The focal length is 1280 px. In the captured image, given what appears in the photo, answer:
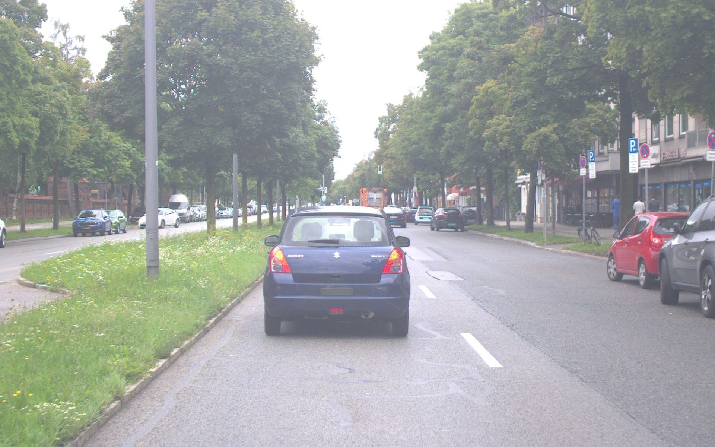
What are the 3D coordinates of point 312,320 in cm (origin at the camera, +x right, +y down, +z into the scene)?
(-46, 108, 1368)

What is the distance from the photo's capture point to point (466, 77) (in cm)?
7536

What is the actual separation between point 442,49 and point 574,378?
63858mm

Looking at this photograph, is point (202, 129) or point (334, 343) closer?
point (334, 343)

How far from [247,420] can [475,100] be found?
2315 inches

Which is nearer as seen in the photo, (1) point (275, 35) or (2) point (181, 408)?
(2) point (181, 408)

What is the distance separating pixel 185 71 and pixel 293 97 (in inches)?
135

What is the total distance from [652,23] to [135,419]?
16488mm

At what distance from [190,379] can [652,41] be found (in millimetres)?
14904

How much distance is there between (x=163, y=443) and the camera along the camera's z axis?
809 cm

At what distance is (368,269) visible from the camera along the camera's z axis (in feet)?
45.3

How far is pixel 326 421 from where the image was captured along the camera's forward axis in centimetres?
901

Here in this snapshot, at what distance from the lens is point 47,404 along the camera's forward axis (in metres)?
8.05

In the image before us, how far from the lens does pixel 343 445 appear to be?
8.01 m

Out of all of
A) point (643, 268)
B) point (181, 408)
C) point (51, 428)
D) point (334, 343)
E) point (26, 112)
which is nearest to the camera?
point (51, 428)

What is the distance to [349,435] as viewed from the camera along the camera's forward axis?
8.48m

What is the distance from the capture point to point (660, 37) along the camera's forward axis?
2290cm

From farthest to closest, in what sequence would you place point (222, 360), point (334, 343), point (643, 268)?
point (643, 268) → point (334, 343) → point (222, 360)

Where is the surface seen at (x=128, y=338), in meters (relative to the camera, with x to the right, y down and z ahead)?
(-2.07, 1.08, 11.67)

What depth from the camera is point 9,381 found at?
863 cm

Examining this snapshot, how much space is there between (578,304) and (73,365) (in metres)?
12.1

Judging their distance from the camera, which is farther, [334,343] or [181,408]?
[334,343]

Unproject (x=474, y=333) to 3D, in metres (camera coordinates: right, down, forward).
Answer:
(1.43, 1.37, 15.34)
